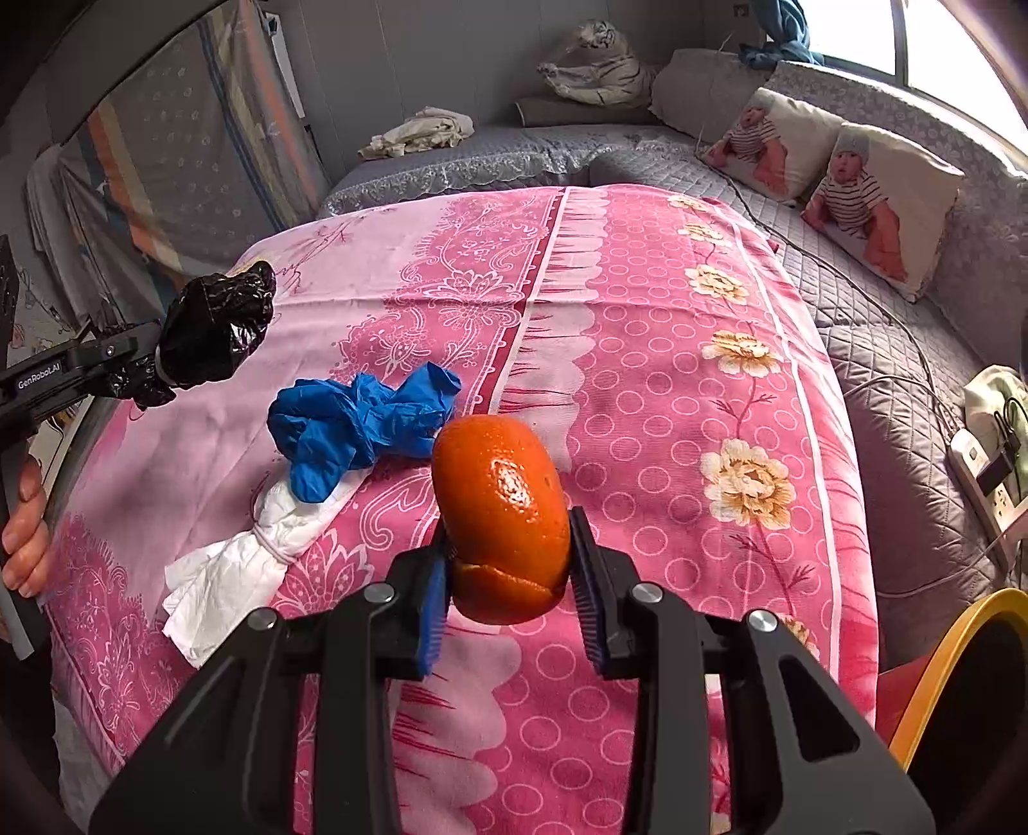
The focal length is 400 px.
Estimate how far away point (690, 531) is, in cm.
15.2
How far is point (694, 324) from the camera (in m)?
0.23
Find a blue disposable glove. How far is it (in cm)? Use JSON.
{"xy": [360, 431], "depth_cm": 17.6}
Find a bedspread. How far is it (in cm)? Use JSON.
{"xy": [643, 386], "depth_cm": 20.6}
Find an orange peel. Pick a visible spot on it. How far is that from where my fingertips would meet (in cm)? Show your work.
Where the fingertips would meet: at (516, 526), depth ≈ 12.9 cm
Orange peel: at (505, 514), depth ≈ 9.4 cm
Ahead = object depth - fingertip depth = 9.4 - 12.9 = -3.5 cm
Right of the fingertips ≈ -0.3 cm
Down from the fingertips ≈ -1.3 cm
Straight-line distance = sqrt(ahead^2 + right^2 + down^2) = sqrt((-3.5)^2 + (-0.3)^2 + (-1.3)^2) = 3.7 cm
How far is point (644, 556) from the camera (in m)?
0.15
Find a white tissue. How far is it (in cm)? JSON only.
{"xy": [232, 579], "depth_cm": 13.6}
